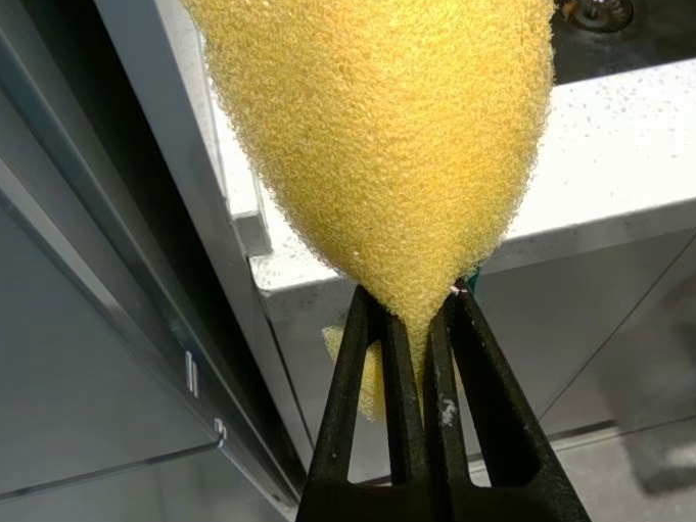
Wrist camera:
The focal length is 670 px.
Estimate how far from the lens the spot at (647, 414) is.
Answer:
Around 107.7 centimeters.
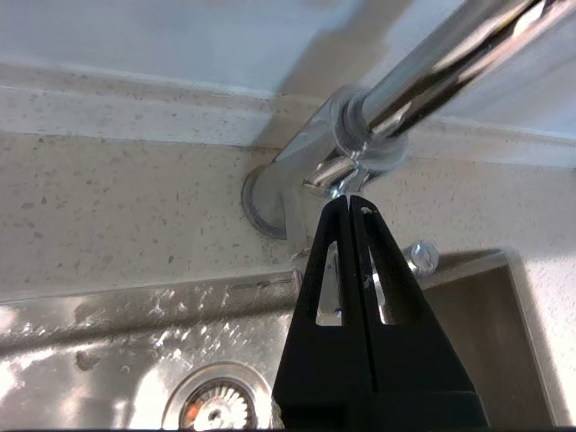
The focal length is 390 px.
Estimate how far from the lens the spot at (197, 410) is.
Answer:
Around 41.7 centimeters.
